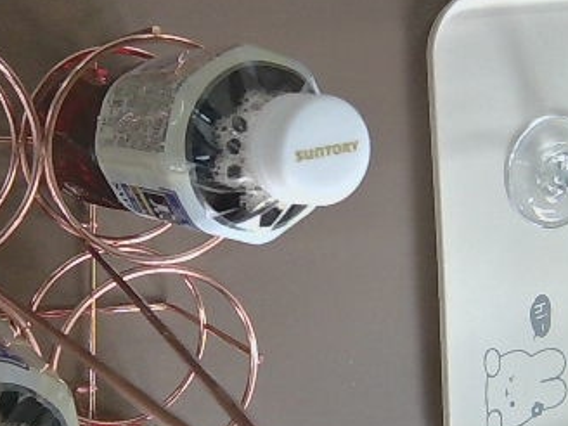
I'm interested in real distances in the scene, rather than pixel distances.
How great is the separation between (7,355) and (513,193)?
13.51 inches

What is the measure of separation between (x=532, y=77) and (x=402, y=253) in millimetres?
133

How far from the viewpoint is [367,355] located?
18.94 inches

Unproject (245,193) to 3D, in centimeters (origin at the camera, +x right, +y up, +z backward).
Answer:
(-1.2, 0.6, -23.8)

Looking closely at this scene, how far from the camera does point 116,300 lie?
1.374 ft

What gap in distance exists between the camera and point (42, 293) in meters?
0.40

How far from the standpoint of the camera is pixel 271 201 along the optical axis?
23.7cm

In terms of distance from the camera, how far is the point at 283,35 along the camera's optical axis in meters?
0.44

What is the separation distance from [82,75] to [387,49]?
0.19 metres

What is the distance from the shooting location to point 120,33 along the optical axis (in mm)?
404

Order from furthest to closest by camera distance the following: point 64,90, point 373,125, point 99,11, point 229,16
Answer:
1. point 373,125
2. point 229,16
3. point 99,11
4. point 64,90

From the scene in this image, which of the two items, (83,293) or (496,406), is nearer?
(83,293)

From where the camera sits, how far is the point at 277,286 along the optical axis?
1.488 ft

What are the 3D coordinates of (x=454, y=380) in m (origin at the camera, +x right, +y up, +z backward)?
(0.106, -0.104, -0.505)

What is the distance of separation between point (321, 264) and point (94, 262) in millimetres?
130

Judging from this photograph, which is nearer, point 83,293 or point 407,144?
point 83,293

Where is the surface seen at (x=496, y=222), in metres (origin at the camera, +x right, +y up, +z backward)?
(0.129, -0.006, -0.503)

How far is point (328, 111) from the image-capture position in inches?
8.62

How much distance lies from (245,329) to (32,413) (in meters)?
0.22

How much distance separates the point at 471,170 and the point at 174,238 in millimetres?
186

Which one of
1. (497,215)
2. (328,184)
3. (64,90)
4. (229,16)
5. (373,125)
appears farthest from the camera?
(497,215)

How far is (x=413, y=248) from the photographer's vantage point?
19.06 inches

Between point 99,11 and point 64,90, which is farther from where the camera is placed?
point 99,11
